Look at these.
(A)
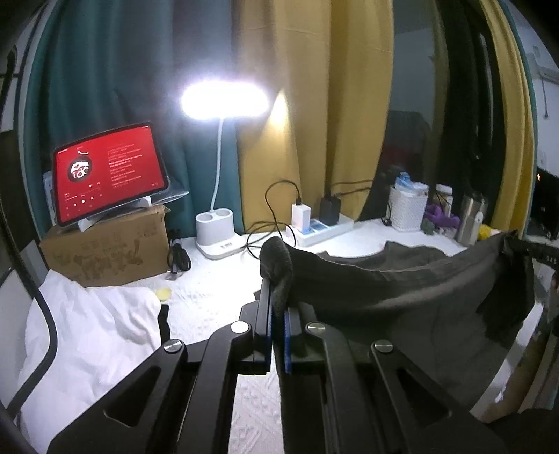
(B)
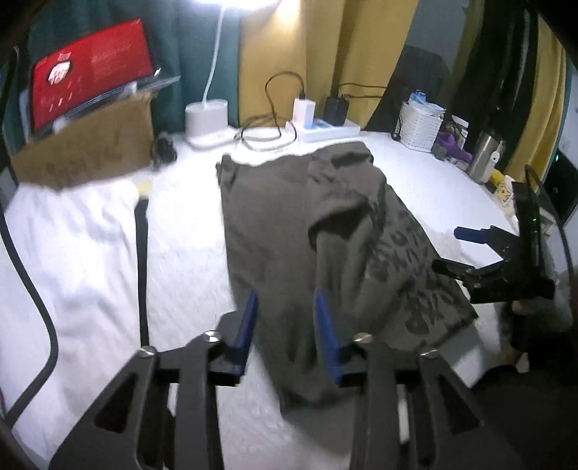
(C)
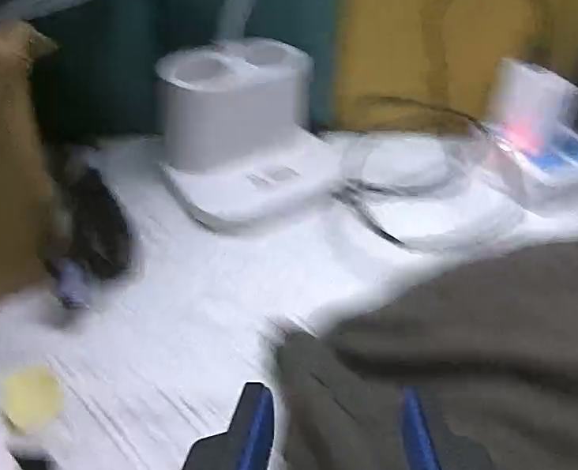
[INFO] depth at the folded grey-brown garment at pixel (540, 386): 18.7 centimetres
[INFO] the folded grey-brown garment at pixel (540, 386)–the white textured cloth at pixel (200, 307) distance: 16.6 centimetres
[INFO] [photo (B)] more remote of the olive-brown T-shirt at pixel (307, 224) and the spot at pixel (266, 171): The spot at pixel (266, 171)
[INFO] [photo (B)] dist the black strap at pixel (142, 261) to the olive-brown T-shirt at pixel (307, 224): 18.2 centimetres
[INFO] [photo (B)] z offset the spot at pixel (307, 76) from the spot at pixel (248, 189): 10.9 centimetres
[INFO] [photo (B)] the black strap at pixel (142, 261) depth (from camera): 19.9 centimetres
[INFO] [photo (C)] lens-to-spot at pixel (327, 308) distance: 23.9 centimetres
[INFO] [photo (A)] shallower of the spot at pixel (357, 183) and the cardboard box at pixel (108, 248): The cardboard box at pixel (108, 248)
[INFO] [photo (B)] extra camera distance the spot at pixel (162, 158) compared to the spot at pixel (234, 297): 12.1 centimetres
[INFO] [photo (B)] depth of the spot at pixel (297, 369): 15.4 centimetres
